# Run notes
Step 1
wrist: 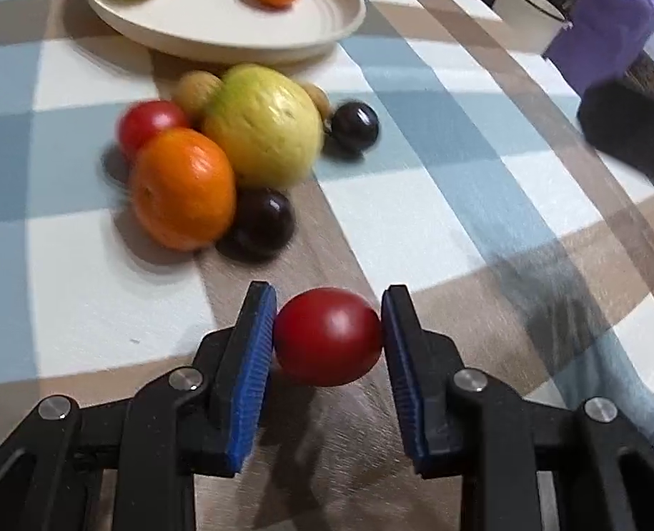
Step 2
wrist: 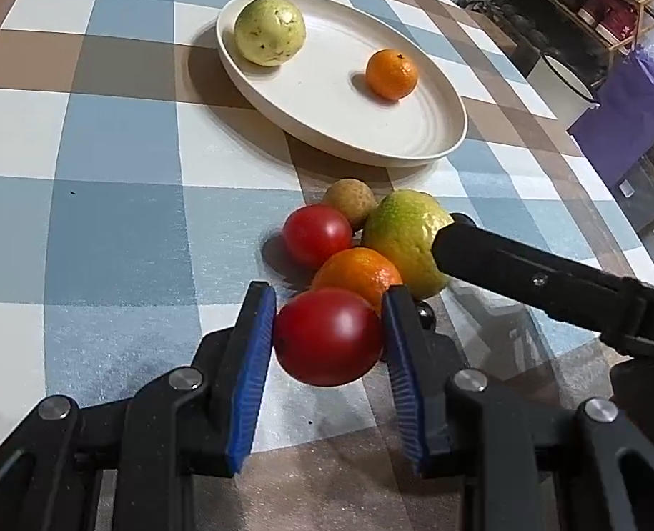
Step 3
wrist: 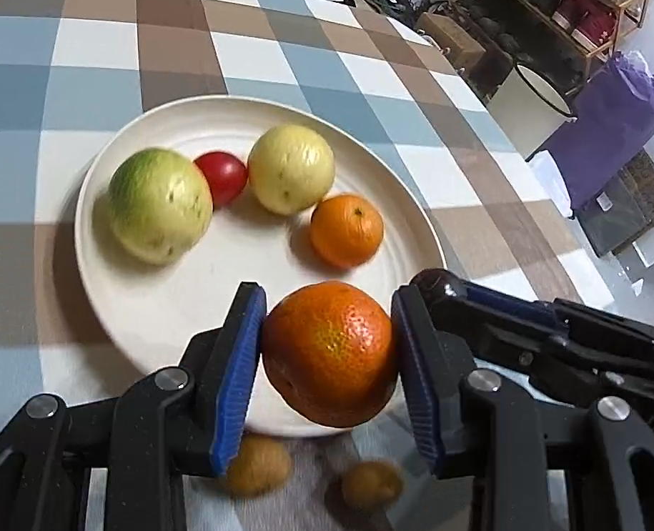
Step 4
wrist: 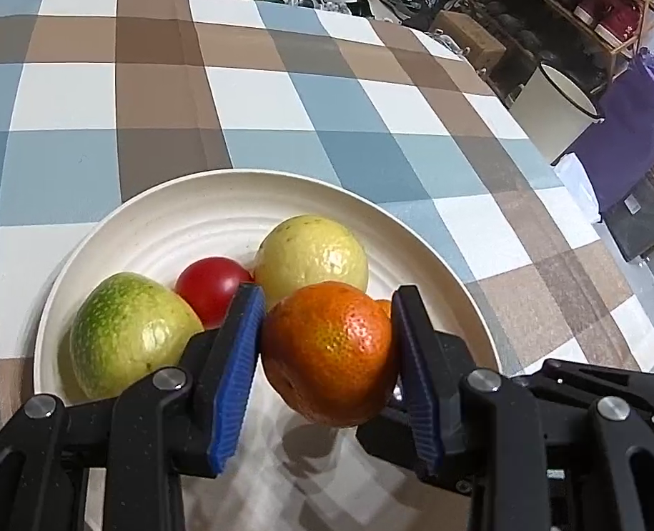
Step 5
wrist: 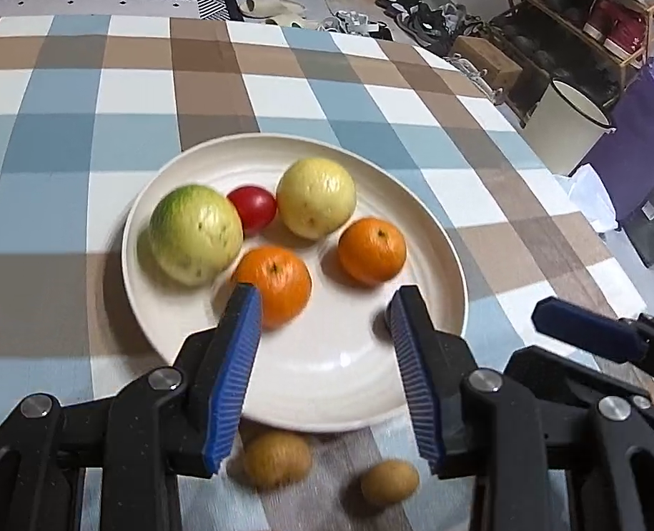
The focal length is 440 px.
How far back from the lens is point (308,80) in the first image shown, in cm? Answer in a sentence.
I'd say 24.3 cm.

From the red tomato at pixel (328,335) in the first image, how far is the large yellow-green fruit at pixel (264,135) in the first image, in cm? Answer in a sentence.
It comes to 7.9 cm.

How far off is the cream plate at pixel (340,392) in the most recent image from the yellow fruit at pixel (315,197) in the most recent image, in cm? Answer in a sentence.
My estimate is 10.7 cm.

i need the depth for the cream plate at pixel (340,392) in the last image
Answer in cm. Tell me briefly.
Approximately 22.4 cm.

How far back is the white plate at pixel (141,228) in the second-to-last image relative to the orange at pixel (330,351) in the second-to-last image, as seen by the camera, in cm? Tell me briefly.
7.0 cm more distance.

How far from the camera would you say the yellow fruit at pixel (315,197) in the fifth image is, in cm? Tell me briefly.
Maybe 24.2 cm.

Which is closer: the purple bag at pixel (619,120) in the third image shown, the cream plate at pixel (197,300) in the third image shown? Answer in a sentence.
Pretty sure it's the cream plate.

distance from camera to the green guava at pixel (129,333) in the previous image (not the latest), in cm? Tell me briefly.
Looks like 12.3 cm.

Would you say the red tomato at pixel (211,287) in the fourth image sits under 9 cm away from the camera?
nope

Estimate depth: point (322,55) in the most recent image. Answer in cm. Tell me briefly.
Around 44.4 cm.

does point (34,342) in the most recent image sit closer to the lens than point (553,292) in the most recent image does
yep

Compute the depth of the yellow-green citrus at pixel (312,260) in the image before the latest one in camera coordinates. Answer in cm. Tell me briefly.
Roughly 16.6 cm.

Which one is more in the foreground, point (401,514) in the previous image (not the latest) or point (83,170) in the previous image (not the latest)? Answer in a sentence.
Point (401,514) in the previous image (not the latest) is closer.

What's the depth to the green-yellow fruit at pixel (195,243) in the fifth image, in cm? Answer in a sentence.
I'd say 20.0 cm.

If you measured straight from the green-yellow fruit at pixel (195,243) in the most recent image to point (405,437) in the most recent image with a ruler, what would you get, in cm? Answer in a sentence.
My estimate is 14.7 cm.

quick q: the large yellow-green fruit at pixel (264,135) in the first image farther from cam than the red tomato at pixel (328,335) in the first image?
yep

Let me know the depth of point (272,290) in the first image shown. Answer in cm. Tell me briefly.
12.6 cm from the camera.

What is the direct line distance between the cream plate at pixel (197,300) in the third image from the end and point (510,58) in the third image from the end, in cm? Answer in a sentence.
It's about 157.1 cm.

